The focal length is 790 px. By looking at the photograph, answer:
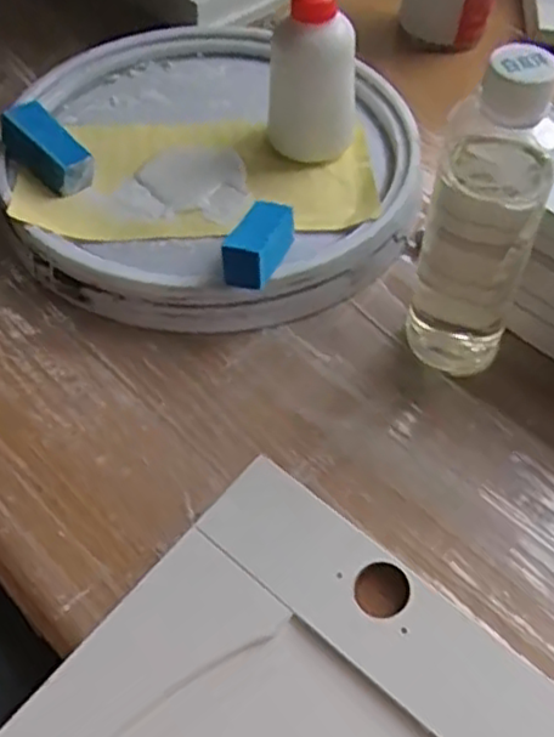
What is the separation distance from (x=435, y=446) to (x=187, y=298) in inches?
6.70

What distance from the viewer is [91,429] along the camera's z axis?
44.8cm

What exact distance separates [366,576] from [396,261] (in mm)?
239

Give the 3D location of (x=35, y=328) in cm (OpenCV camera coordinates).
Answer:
(-14.8, -2.5, 49.0)

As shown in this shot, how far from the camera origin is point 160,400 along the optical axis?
463 mm

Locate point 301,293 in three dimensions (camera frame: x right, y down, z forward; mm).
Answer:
(16, -47, 489)

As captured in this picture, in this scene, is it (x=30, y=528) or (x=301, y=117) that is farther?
(x=301, y=117)

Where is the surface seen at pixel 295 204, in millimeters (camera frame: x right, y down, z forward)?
(13, -109, 524)

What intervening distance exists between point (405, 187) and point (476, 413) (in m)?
0.17

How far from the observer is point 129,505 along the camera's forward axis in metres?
0.42

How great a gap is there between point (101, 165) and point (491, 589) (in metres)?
0.36

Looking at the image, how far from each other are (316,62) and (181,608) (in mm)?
350

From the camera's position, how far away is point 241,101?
668mm

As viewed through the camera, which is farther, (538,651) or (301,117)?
(301,117)

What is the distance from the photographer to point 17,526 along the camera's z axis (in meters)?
0.41

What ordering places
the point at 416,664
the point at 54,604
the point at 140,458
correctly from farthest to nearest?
the point at 140,458
the point at 54,604
the point at 416,664

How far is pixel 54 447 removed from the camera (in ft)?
1.46

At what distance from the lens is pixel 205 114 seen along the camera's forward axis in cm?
65.3

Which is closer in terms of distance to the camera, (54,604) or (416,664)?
(416,664)

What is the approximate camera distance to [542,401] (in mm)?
471

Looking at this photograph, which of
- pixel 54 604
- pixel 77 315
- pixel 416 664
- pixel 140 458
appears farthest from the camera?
pixel 77 315

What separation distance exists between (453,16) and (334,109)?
20.1cm

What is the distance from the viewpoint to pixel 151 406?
1.513ft
